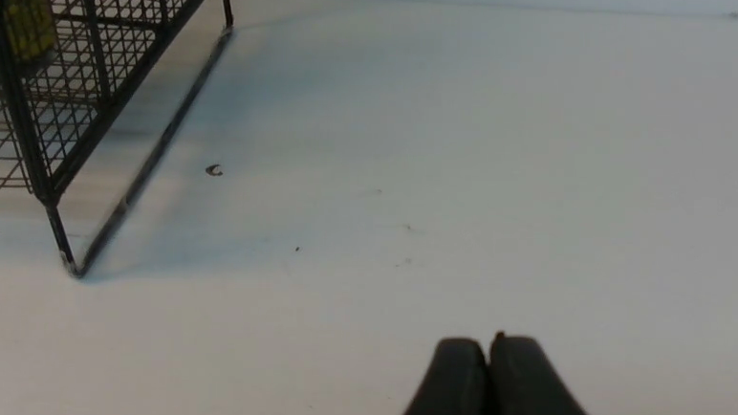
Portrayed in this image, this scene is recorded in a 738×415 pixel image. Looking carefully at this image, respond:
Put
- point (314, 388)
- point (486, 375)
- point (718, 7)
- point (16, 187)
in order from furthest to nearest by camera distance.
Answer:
point (718, 7)
point (16, 187)
point (314, 388)
point (486, 375)

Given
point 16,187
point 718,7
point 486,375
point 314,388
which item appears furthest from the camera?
point 718,7

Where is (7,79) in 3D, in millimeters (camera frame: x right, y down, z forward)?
(-123, -44, 311)

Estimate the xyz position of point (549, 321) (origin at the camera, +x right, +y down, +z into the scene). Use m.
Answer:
(0.071, 0.045, 0.338)

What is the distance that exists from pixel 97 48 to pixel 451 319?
7.28 inches

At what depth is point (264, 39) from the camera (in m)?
0.541

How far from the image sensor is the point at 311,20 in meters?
0.563

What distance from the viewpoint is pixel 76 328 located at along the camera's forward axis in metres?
0.340

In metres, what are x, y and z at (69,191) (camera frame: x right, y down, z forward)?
(-0.134, -0.007, 0.408)

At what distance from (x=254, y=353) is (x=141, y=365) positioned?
0.130ft

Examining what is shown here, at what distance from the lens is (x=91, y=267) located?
36.9 cm

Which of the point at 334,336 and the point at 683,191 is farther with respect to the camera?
the point at 683,191

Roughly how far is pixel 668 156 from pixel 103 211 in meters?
0.274

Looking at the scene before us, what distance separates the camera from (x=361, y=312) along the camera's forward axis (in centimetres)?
34.5

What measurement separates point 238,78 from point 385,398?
0.815 feet

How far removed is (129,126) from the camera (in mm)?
454

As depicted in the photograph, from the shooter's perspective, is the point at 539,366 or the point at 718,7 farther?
the point at 718,7

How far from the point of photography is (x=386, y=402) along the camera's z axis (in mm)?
308

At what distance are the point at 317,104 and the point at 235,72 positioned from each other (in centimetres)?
6.0

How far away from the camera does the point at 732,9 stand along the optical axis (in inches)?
22.05

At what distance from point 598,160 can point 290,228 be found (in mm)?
160

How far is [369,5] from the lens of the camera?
1.915 feet
